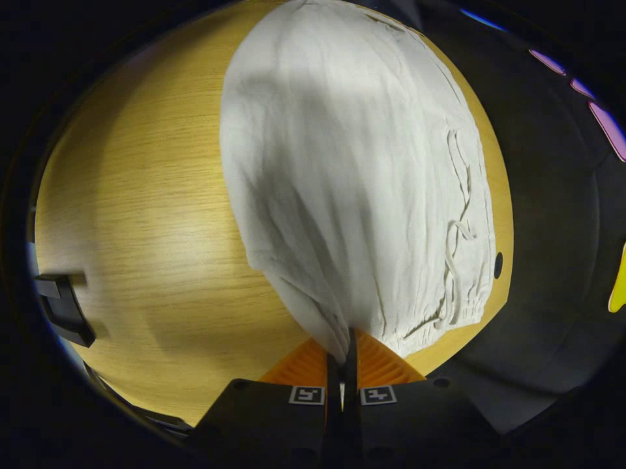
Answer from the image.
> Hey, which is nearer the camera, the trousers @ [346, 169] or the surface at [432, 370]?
It looks like the trousers @ [346, 169] is nearer.
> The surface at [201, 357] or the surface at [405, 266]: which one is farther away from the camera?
The surface at [405, 266].
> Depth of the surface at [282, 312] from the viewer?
Approximately 4.7 inches.
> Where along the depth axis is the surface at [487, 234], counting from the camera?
8.6 inches.
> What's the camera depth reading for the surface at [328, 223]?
Approximately 5.0 inches.
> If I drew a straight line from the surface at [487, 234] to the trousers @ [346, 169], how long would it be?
roughly 9.6 inches
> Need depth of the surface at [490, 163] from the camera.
That's 10.1 inches.
